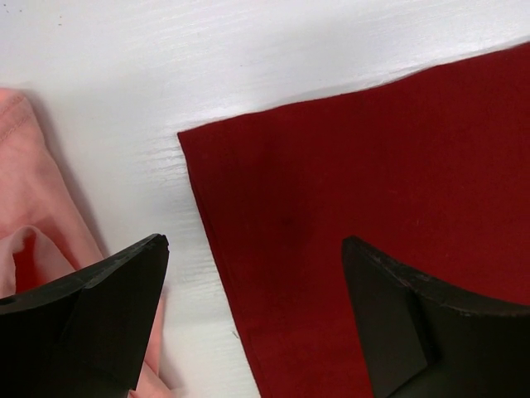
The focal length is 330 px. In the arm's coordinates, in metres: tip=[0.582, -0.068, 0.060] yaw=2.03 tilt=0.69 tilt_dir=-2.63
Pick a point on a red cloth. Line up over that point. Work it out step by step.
Red cloth: pixel (411, 165)
Where the gripper would land: (259, 219)
Error right in the picture ≈ 0.082 m
Error up in the picture ≈ 0.031 m
Picture right, in the arm's axes = (cos(yaw), sin(yaw)) = (cos(2.03), sin(2.03)) = (-0.443, 0.896)
Picture up, in the arm's axes = (-sin(yaw), cos(yaw)) = (-0.896, -0.443)
Move = error right · picture right + error up · picture up = 0.082 · (-0.443, 0.896) + 0.031 · (-0.896, -0.443) = (-0.064, 0.060) m
Target = tip + move = (0.582, -0.068) + (-0.064, 0.060) = (0.518, -0.008) m
Length of the move = √((-0.064)² + 0.060²) = 0.088 m
Lined up before the move (within 0.02 m)? 0.088 ≥ 0.02, so no
